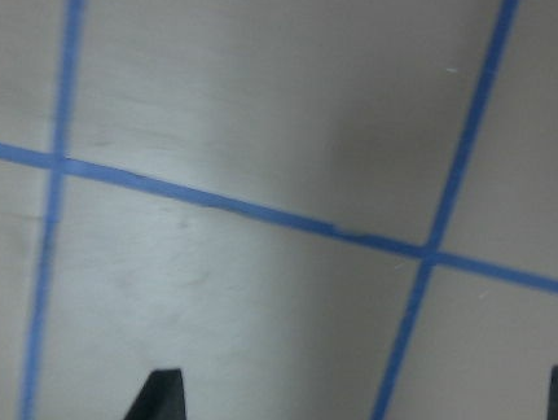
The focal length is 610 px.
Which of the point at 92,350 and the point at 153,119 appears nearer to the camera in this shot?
the point at 153,119

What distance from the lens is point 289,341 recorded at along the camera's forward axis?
0.409m

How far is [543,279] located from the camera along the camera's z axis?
39.0 cm

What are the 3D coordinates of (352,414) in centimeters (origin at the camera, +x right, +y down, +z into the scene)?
(5.2, 14.4, 42.2)

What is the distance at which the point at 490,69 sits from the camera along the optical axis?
0.356 m

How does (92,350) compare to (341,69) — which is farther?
(92,350)

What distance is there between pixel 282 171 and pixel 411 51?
0.344 ft

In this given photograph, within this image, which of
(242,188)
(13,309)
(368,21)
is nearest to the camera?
(368,21)

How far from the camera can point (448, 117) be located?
14.36 inches

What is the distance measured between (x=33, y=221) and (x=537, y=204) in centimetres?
32.0

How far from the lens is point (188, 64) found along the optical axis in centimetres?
36.3

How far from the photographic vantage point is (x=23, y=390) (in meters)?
0.426

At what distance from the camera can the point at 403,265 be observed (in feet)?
1.282

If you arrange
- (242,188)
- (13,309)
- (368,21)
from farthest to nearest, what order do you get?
1. (13,309)
2. (242,188)
3. (368,21)

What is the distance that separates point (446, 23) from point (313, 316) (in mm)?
201

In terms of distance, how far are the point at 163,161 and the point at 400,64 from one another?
0.155 meters

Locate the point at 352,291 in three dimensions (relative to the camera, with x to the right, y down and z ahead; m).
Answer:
(0.049, 0.054, 0.397)

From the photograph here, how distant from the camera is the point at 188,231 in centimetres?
39.0

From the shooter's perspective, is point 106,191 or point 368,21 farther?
point 106,191

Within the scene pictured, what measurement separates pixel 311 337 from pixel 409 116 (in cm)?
16.0

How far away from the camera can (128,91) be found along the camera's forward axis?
0.368 meters

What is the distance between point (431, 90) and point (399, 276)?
0.121 meters

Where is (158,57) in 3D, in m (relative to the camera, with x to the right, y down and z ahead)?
(-0.070, -0.089, 0.363)
